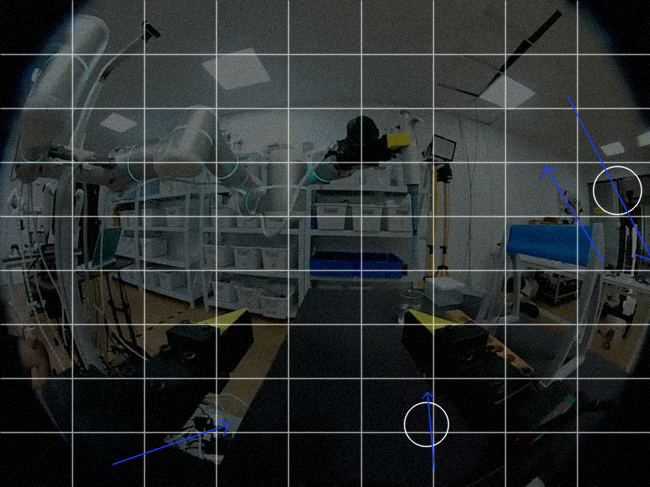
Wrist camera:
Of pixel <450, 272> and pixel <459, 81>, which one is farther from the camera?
pixel <450, 272>

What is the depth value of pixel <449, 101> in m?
2.03 metres

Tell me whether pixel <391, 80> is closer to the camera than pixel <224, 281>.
yes

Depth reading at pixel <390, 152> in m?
0.39 metres

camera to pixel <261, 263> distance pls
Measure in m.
2.13 metres

